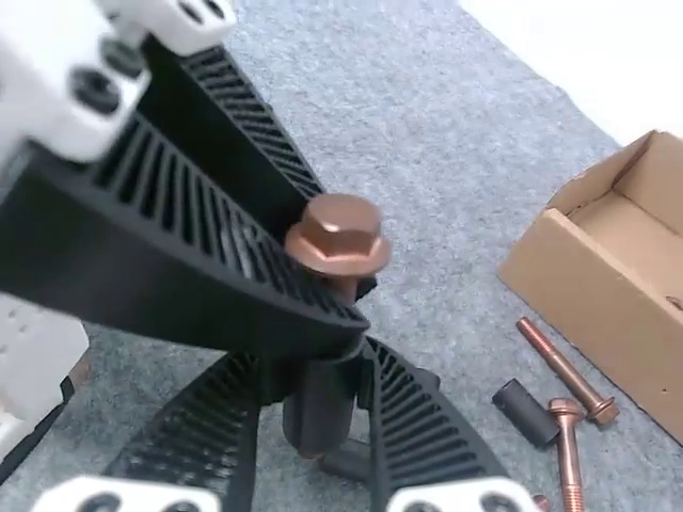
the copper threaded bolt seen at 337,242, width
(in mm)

About 20 millimeters, judging by the image.

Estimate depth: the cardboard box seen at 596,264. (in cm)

Its depth is about 27.5 centimeters.

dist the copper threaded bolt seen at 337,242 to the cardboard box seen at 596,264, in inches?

About 9.1 inches, straight-line.

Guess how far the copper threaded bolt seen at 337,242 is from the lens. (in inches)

I'd estimate 3.7 inches.

